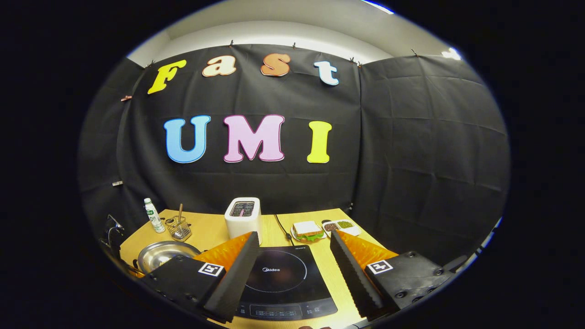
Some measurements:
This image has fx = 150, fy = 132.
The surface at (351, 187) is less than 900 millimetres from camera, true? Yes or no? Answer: no
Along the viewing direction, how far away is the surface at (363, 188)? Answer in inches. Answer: Its depth is about 40.4 inches.
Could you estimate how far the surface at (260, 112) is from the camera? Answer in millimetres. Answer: 791 millimetres.
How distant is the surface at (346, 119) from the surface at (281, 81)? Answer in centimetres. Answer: Looks like 54.7 centimetres.
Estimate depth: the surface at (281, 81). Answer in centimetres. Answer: 78.5 centimetres, roughly.
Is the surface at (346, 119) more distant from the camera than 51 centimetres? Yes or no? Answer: yes
